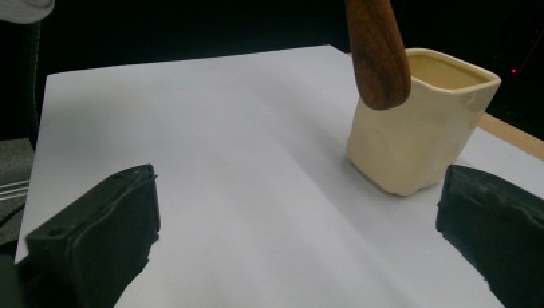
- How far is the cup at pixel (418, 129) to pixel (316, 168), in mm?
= 107
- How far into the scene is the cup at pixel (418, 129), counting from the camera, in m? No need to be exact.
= 0.22
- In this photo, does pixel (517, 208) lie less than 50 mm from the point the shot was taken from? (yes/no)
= no
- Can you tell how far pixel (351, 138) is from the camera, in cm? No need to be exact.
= 29
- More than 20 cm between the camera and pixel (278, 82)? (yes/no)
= yes
